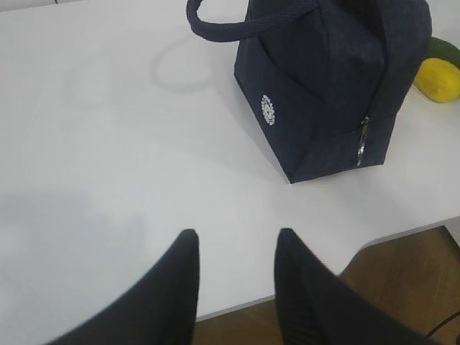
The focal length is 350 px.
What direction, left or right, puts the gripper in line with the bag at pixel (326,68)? right
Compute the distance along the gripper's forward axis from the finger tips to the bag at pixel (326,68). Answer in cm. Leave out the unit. 20.0
